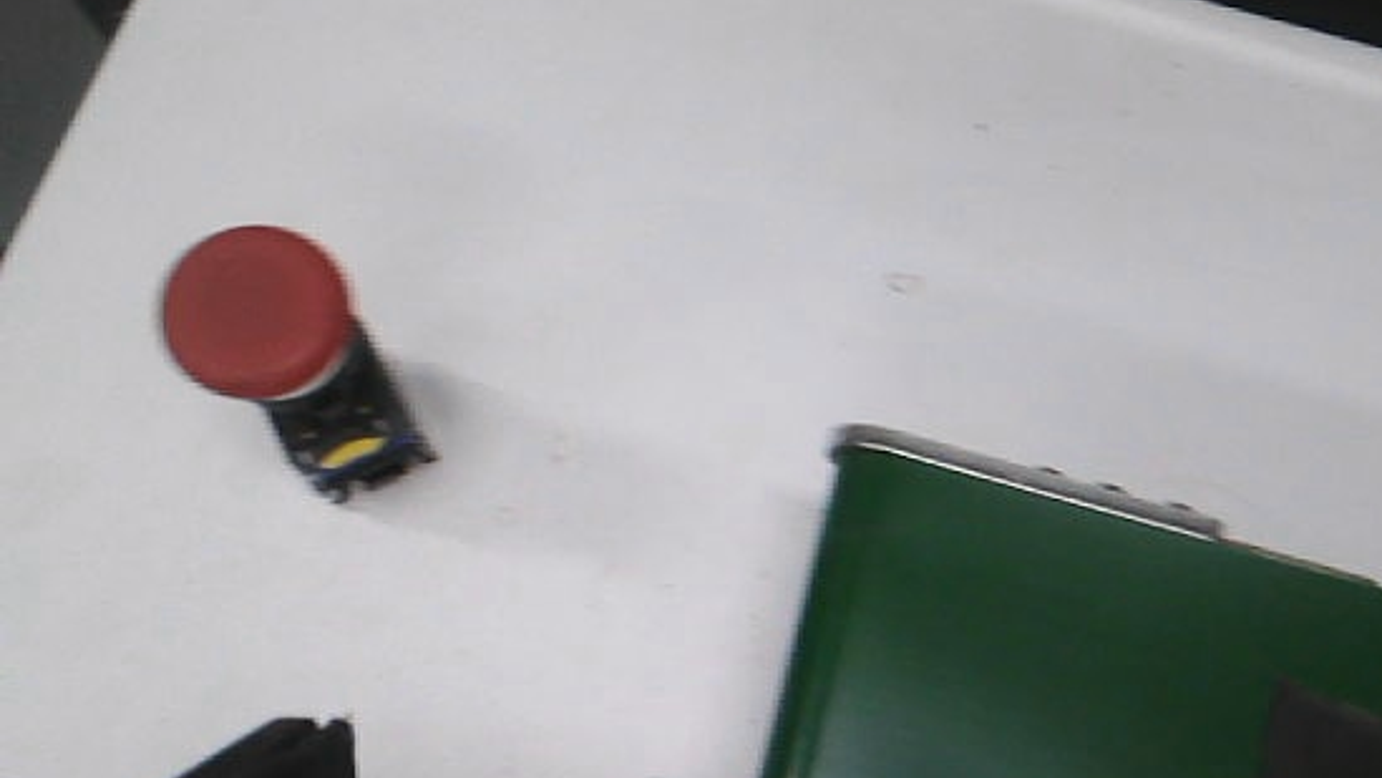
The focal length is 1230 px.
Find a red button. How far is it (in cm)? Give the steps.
Pixel: (255, 300)
Edge pixels: (162, 313), (351, 313)
Apparent size = 351 - 162 = 189 px
Physical size ~ 3.7 cm
Depth = focal length * physical size / apparent size = 1230 * 3.7 / 189 = 24.1 cm
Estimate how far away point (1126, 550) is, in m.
0.252
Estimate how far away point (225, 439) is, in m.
0.322
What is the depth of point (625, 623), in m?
0.313
